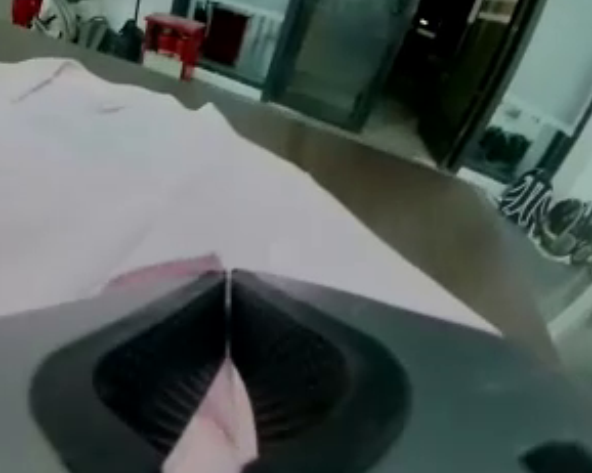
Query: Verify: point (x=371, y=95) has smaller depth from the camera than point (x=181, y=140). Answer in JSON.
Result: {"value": false}
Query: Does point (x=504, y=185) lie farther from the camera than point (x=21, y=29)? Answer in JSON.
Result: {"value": true}
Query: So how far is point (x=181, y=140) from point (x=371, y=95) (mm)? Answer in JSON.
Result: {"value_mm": 2238}
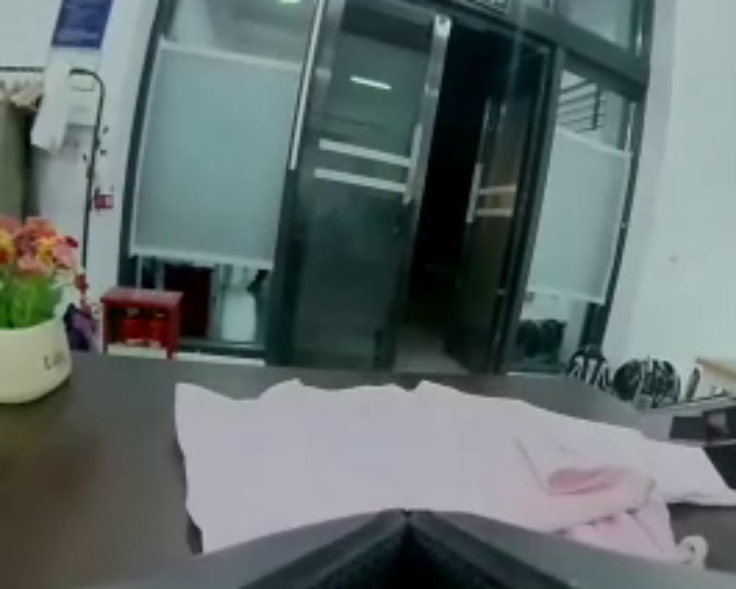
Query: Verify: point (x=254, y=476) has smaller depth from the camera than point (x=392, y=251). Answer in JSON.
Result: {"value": true}
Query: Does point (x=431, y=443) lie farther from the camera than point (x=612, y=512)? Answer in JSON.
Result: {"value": true}
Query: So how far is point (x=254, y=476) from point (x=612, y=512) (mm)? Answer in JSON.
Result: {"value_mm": 302}
